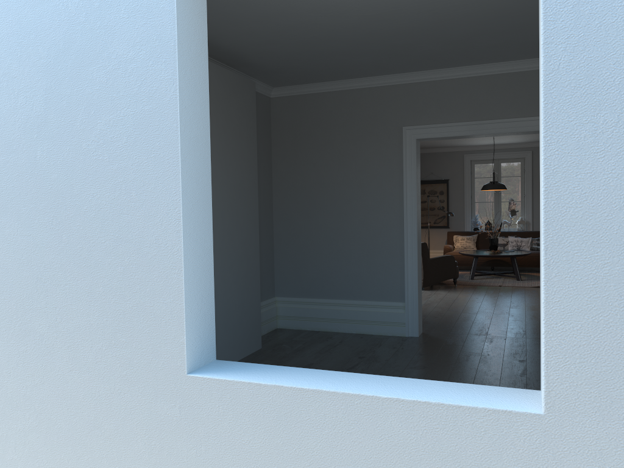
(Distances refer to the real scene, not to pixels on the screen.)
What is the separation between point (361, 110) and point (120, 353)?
4.34 meters

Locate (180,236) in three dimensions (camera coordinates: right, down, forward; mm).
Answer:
(-471, 22, 1927)

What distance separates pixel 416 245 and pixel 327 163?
1.33 m

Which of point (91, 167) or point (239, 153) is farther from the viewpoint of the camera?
point (239, 153)

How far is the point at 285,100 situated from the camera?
613 centimetres

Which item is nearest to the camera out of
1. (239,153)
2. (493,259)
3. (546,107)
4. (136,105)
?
(546,107)

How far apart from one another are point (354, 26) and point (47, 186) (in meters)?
2.76

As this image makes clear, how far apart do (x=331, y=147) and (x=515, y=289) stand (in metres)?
4.58

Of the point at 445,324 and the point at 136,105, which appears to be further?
the point at 445,324

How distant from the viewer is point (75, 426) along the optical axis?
84.5 inches

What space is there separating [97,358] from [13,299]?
0.48 m

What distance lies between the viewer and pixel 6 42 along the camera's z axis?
2196mm

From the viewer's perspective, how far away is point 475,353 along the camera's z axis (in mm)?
4976

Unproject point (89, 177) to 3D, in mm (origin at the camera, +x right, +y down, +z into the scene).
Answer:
(-852, -202, 2066)

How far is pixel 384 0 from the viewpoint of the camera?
11.9ft

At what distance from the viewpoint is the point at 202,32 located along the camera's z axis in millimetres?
2047

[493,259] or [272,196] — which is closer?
[272,196]

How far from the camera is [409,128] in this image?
559 cm

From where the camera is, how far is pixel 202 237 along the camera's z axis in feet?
6.70

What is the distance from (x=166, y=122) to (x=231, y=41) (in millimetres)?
2726

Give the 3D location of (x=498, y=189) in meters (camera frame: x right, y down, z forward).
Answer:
(3.44, -0.76, 9.96)

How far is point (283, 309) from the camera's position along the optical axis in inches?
244

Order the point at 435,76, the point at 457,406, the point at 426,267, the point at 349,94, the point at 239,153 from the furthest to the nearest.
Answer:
1. the point at 426,267
2. the point at 349,94
3. the point at 435,76
4. the point at 239,153
5. the point at 457,406
